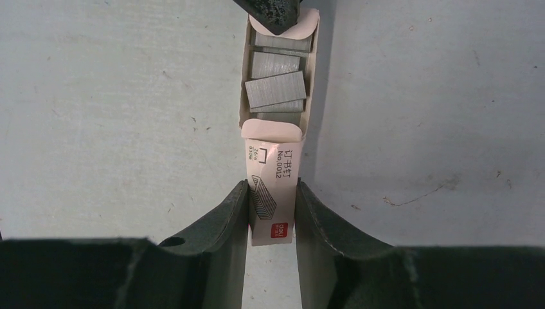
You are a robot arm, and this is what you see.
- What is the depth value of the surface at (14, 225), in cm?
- Roughly 17.6 cm.
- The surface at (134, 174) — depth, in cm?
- Roughly 15.8 cm.
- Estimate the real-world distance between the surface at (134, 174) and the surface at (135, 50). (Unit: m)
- Roughly 0.068 m.
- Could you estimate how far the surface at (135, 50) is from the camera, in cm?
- Roughly 13.5 cm.
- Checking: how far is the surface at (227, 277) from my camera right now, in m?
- Roughly 0.068 m.
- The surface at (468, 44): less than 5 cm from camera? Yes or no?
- No.
